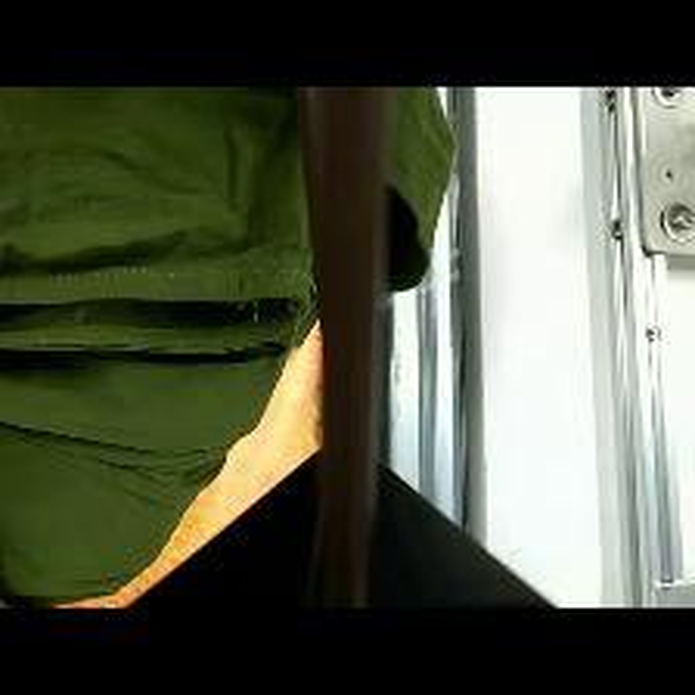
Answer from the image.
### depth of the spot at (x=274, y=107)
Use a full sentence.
In this image, the depth of the spot at (x=274, y=107) is roughly 241mm.

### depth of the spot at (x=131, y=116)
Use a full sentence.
In this image, the depth of the spot at (x=131, y=116) is roughly 229mm.

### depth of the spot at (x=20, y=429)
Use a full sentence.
In this image, the depth of the spot at (x=20, y=429) is roughly 235mm.

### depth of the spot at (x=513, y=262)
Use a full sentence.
In this image, the depth of the spot at (x=513, y=262) is roughly 349mm.

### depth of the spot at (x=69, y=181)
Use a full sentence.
In this image, the depth of the spot at (x=69, y=181) is roughly 221mm.

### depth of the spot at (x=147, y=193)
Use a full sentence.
In this image, the depth of the spot at (x=147, y=193) is roughly 227mm.

